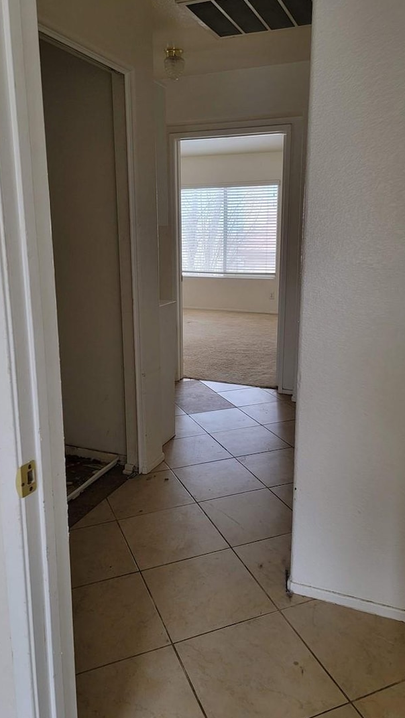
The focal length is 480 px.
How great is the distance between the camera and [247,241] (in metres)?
7.87

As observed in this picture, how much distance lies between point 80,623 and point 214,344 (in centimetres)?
441

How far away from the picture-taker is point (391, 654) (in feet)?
5.04

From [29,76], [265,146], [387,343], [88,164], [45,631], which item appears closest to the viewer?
[29,76]

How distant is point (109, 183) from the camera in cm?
242

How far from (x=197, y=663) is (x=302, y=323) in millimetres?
1123

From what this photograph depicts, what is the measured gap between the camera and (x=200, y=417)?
356 centimetres

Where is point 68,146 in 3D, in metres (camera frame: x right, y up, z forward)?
(-0.69, 1.09, 2.49)

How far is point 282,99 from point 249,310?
4772 mm

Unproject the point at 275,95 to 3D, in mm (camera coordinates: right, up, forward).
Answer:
(528, 1916, 3505)

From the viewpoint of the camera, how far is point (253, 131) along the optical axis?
12.0ft

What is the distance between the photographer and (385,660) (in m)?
1.51

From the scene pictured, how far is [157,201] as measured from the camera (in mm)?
2840

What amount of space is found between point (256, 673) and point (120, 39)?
252cm

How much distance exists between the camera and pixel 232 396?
4.00m

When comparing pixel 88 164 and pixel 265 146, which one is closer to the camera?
pixel 88 164

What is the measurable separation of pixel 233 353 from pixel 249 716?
14.0 ft

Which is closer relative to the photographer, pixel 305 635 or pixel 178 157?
pixel 305 635

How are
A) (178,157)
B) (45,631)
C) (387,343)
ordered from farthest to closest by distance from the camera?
(178,157)
(387,343)
(45,631)

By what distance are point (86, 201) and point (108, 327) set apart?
665 mm

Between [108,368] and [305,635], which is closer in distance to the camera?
[305,635]

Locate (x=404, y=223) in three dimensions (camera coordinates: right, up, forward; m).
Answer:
(0.60, 0.40, 1.43)

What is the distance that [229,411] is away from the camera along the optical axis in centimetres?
367
